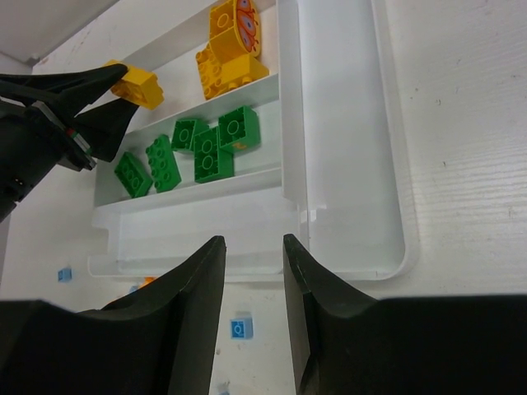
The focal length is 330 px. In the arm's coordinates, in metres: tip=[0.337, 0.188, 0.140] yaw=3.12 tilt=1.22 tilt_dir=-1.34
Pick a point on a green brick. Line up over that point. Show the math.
Green brick: at (163, 169)
Where the gripper would land: (345, 259)
Error right in the image ≈ -0.187 m
Error up in the image ≈ 0.106 m
Image right, in the arm's axes = (cos(yaw), sin(yaw)) = (cos(3.12), sin(3.12)) = (-1.000, 0.022)
Image up, in the arm's axes = (-sin(yaw), cos(yaw)) = (-0.022, -1.000)
Move = error right * image right + error up * image up = -0.187 * (-1.000, 0.022) + 0.106 * (-0.022, -1.000) = (0.185, -0.110) m
Target = tip + move = (0.337, 0.188) + (0.185, -0.110) = (0.522, 0.078) m
Distance to move = sqrt(0.185^2 + (-0.110)^2) = 0.215 m
Lined up before the move (within 0.02 m)? 0.215 >= 0.02, so no
